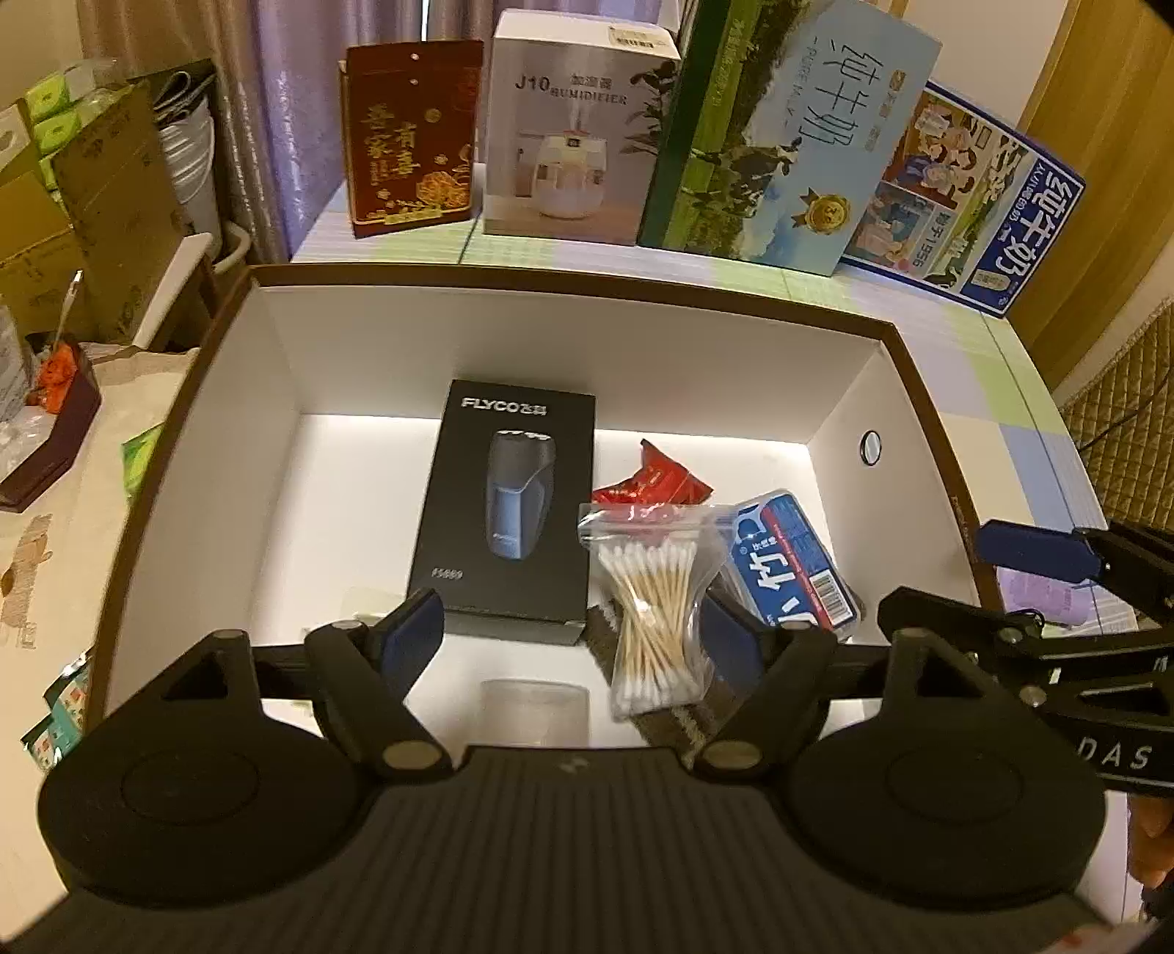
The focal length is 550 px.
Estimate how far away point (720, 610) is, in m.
0.133
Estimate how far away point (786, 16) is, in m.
0.261
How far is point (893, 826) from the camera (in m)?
0.041
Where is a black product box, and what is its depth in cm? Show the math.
Pixel: (499, 548)
Opposite edges: (424, 503), (577, 519)
Span in pixels = √((577 - 424)² + (519 - 503)²) = 154 px
Real span ≈ 7.0 cm
Depth = focal length × real span / span in pixels = 550 × 7.0 / 154 = 25.0 cm
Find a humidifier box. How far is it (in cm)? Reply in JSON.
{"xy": [580, 91], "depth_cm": 32.6}
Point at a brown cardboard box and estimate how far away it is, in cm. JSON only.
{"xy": [136, 246], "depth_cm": 71.8}
